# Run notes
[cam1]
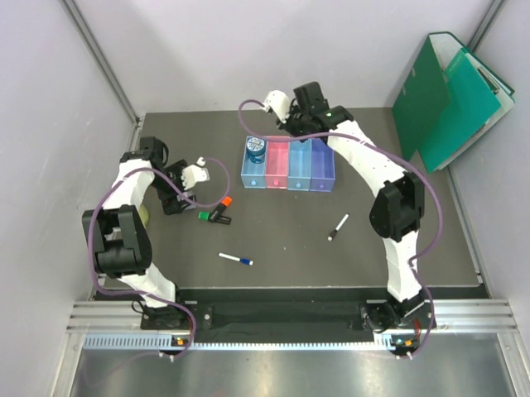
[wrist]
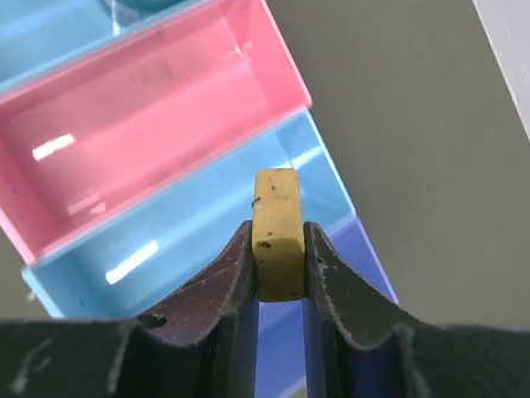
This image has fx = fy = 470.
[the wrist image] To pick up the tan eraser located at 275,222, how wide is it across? approx. 1.4 centimeters
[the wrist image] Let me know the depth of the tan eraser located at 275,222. approx. 12.9 centimeters
